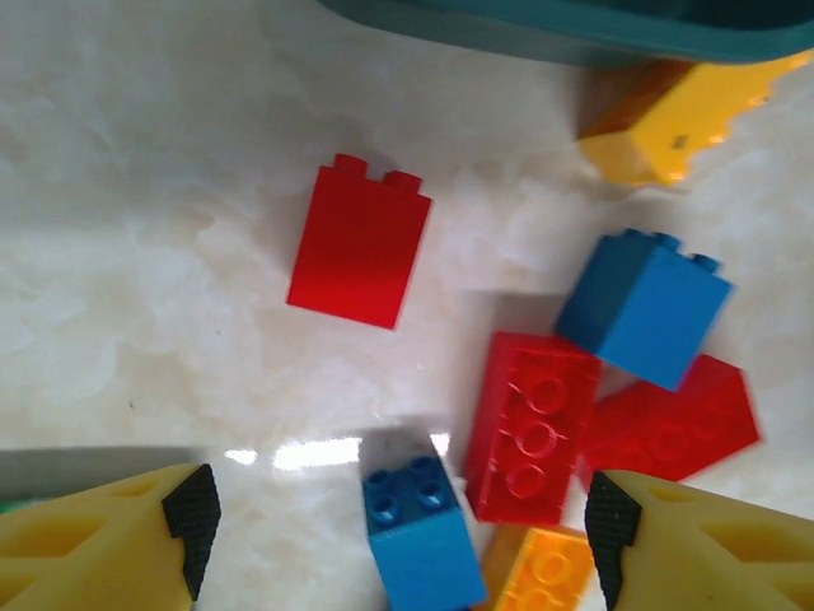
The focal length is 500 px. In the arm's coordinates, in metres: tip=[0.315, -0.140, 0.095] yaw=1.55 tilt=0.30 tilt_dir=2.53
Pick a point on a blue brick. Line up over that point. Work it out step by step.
Blue brick: pixel (419, 541)
Spot straight below the gripper: (361, 358)
Gap right in the picture: about 0.015 m
Gap up in the picture: about -0.053 m
Picture right, in the arm's axes = (cos(yaw), sin(yaw)) = (cos(1.55), sin(1.55)) = (0.021, 1.000)
Picture up, in the arm's axes = (-sin(yaw), cos(yaw)) = (-1.000, 0.021)
Move = gap right * picture right + gap up * picture up = 0.015 * (0.021, 1.000) + (-0.053) * (-1.000, 0.021) = (0.053, 0.014) m
New position = tip + move = (0.315, -0.140) + (0.053, 0.014) = (0.368, -0.126) m
Distance to move = sqrt(0.053^2 + 0.014^2) = 0.055 m
Already lined up (within 0.02 m)? 0.055 >= 0.02, so no
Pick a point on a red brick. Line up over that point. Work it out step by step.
Red brick: pixel (359, 242)
Spot straight below the gripper: (361, 358)
Gap right in the picture: about -0.003 m
Gap up in the picture: about 0.043 m
Picture right, in the arm's axes = (cos(yaw), sin(yaw)) = (cos(1.55), sin(1.55)) = (0.021, 1.000)
Picture up, in the arm's axes = (-sin(yaw), cos(yaw)) = (-1.000, 0.021)
Move = gap right * picture right + gap up * picture up = -0.003 * (0.021, 1.000) + 0.043 * (-1.000, 0.021) = (-0.043, -0.002) m
New position = tip + move = (0.315, -0.140) + (-0.043, -0.002) = (0.272, -0.142) m
Distance to move = sqrt((-0.043)^2 + (-0.002)^2) = 0.043 m
Already lined up (within 0.02 m)? 0.043 >= 0.02, so no
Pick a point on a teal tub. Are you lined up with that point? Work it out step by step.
Teal tub: pixel (560, 26)
Spot straight below the gripper: (361, 358)
Gap right in the picture: about 0.034 m
Gap up in the picture: about 0.088 m
Picture right, in the arm's axes = (cos(yaw), sin(yaw)) = (cos(1.55), sin(1.55)) = (0.021, 1.000)
Picture up, in the arm's axes = (-sin(yaw), cos(yaw)) = (-1.000, 0.021)
Move = gap right * picture right + gap up * picture up = 0.034 * (0.021, 1.000) + 0.088 * (-1.000, 0.021) = (-0.087, 0.036) m
New position = tip + move = (0.315, -0.140) + (-0.087, 0.036) = (0.228, -0.104) m
Distance to move = sqrt((-0.087)^2 + 0.036^2) = 0.094 m
Lined up (within 0.02 m)? 0.094 >= 0.02, so no
